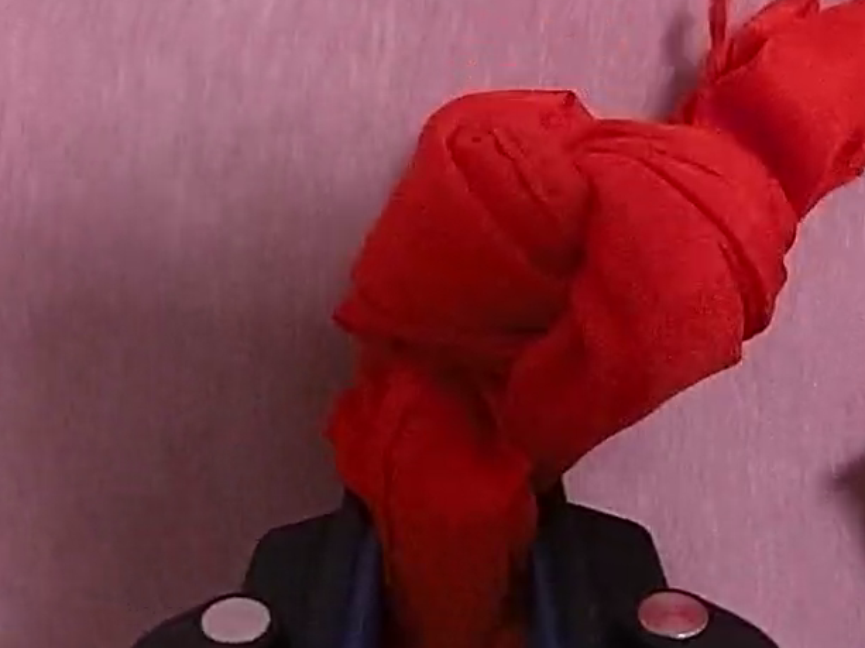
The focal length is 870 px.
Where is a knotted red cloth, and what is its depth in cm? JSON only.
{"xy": [563, 232], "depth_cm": 8.3}
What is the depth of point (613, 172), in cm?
8.2
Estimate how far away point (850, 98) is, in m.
0.10
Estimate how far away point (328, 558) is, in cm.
8.7
